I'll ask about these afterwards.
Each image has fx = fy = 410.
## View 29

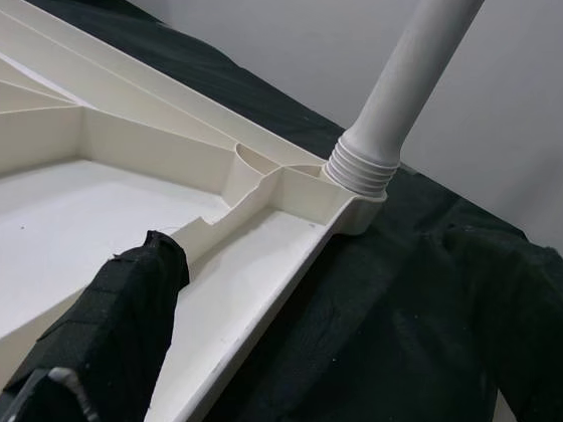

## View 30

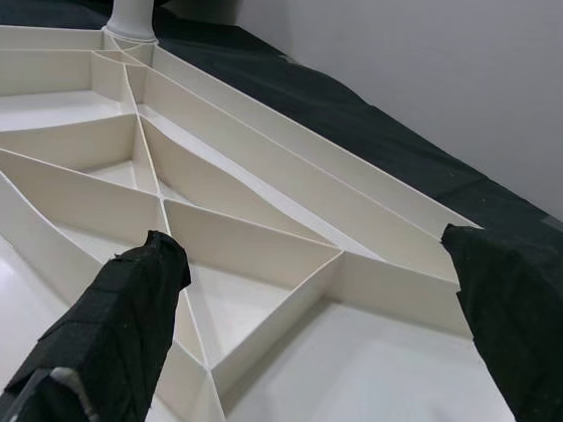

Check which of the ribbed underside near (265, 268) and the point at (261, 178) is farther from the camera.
The point at (261, 178).
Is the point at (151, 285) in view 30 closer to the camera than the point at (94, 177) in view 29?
Yes.
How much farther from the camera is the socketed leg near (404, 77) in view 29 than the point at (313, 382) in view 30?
4 inches.
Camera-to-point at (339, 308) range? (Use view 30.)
9 inches.
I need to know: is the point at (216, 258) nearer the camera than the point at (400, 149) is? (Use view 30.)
Yes.
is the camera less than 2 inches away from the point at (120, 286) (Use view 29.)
No.
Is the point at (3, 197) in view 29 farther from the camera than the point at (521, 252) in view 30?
Yes.
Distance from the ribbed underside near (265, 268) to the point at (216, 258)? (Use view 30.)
1 inch.
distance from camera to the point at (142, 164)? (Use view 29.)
11 inches.
